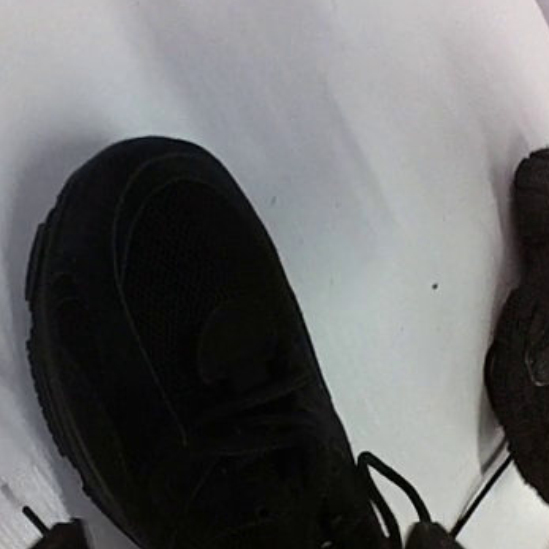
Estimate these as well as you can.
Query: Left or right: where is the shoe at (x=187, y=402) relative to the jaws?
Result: left
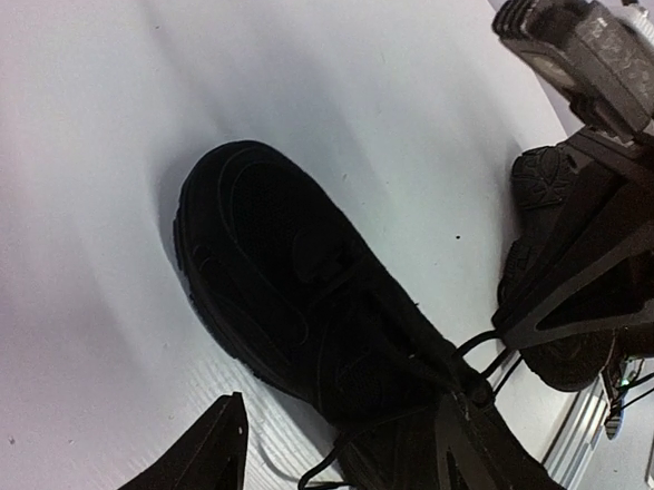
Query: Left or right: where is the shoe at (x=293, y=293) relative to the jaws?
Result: left
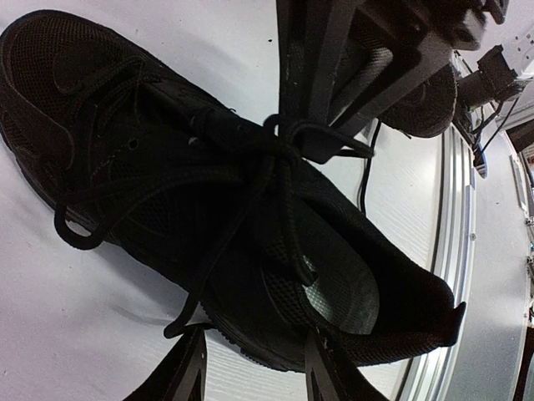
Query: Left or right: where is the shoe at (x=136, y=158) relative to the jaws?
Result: left
